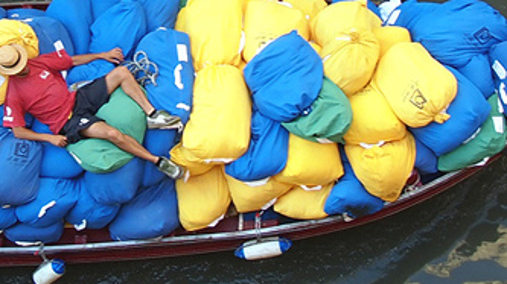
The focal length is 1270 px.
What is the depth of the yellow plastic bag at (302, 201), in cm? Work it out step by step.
Endpoints: (272, 205), (325, 204)
Physical size ≈ 31.4 cm
Apparent size = √((325 - 272)² + (205 - 204)²) = 53 px
Distance = focal length · physical size / apparent size = 1270 · 31.4 / 53 = 752.4 cm
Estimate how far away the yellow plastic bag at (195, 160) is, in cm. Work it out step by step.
Endpoints: (173, 146), (220, 169)
Physical size ≈ 30.9 cm
Apparent size = √((220 - 173)² + (169 - 146)²) = 52 px
Distance = focal length · physical size / apparent size = 1270 · 30.9 / 52 = 754.7 cm
